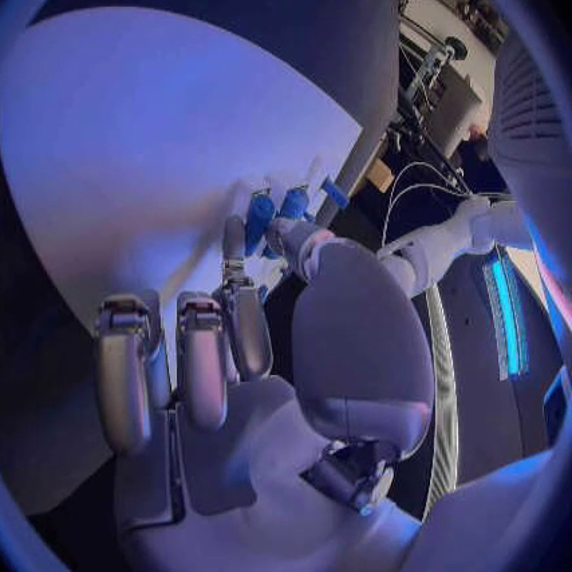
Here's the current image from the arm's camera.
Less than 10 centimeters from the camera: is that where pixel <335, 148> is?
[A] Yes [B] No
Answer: B
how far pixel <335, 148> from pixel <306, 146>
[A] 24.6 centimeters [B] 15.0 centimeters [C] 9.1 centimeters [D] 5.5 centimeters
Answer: C
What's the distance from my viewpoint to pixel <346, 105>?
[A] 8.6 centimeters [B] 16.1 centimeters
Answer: B
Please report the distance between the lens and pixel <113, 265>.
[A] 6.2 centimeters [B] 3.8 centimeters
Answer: A
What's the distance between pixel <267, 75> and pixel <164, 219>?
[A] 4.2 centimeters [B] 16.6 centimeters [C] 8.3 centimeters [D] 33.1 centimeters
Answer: C
